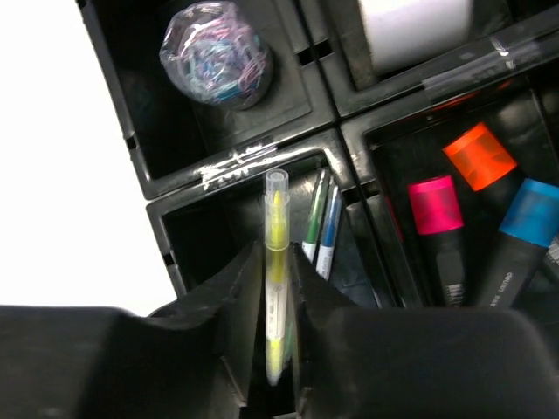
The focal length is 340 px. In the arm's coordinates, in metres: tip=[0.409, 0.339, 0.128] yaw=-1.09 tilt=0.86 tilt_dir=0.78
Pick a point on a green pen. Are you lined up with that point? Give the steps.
Green pen: pixel (320, 187)
Where the gripper would land if lowered vertically: (273, 251)
Error right in the image ≈ -0.002 m
Error up in the image ≈ 0.027 m
Image right, in the arm's axes = (cos(yaw), sin(yaw)) = (cos(-1.09), sin(-1.09)) = (0.462, -0.887)
Image up, in the arm's axes = (-sin(yaw), cos(yaw)) = (0.887, 0.462)
Move = error right × image right + error up × image up = -0.002 × (0.462, -0.887) + 0.027 × (0.887, 0.462) = (0.023, 0.014) m
New position = tip + move = (0.409, 0.339) + (0.023, 0.014) = (0.432, 0.353) m
Distance to move = √(0.023² + 0.014²) = 0.027 m
Lined up (within 0.02 m)? 0.027 ≥ 0.02, so no
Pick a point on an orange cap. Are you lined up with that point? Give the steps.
Orange cap: pixel (478, 156)
Where the gripper would land if lowered vertically: (273, 251)
Error right in the image ≈ 0.095 m
Error up in the image ≈ 0.045 m
Image right, in the arm's axes = (cos(yaw), sin(yaw)) = (cos(-1.09), sin(-1.09)) = (0.462, -0.887)
Image up, in the arm's axes = (-sin(yaw), cos(yaw)) = (0.887, 0.462)
Move = error right × image right + error up × image up = 0.095 × (0.462, -0.887) + 0.045 × (0.887, 0.462) = (0.084, -0.063) m
New position = tip + move = (0.409, 0.339) + (0.084, -0.063) = (0.493, 0.276) m
Distance to move = √(0.084² + (-0.063)²) = 0.105 m
Lined up (within 0.02 m)? 0.105 ≥ 0.02, so no
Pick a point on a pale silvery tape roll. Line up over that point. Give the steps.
Pale silvery tape roll: pixel (408, 32)
Where the gripper would land if lowered vertically: (273, 251)
Error right in the image ≈ 0.054 m
Error up in the image ≈ 0.099 m
Image right, in the arm's axes = (cos(yaw), sin(yaw)) = (cos(-1.09), sin(-1.09)) = (0.462, -0.887)
Image up, in the arm's axes = (-sin(yaw), cos(yaw)) = (0.887, 0.462)
Move = error right × image right + error up × image up = 0.054 × (0.462, -0.887) + 0.099 × (0.887, 0.462) = (0.113, -0.002) m
New position = tip + move = (0.409, 0.339) + (0.113, -0.002) = (0.522, 0.337) m
Distance to move = √(0.113² + (-0.002)²) = 0.113 m
Lined up to begin with (within 0.02 m)? 0.113 ≥ 0.02, so no
